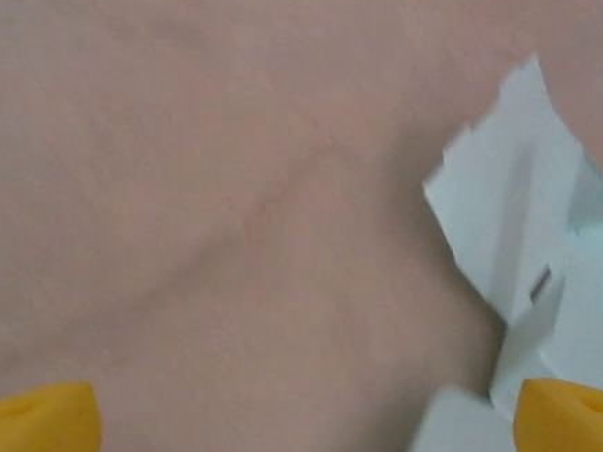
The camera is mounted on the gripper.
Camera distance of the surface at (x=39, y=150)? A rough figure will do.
That's 174 mm.
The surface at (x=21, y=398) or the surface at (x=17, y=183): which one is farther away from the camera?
Looks like the surface at (x=17, y=183).
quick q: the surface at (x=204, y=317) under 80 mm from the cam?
No
